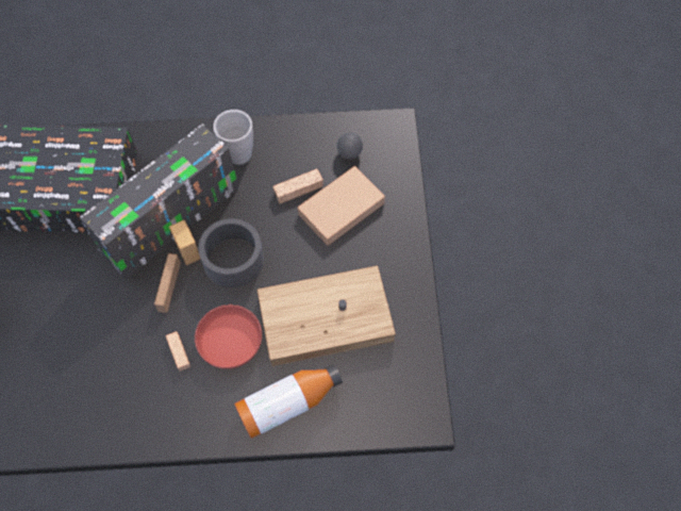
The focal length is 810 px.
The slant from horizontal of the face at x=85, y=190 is 0 deg.
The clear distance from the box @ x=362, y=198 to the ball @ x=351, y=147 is 1.9 cm.
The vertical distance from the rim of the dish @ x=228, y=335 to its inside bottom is 2.0 cm.
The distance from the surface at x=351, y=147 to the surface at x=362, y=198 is 8.9 cm.
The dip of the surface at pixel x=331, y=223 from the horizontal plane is 0 deg.
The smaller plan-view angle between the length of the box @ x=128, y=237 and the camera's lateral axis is 45 deg.
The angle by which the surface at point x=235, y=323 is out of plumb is 90 deg.
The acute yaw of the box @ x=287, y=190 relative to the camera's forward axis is 66 deg.
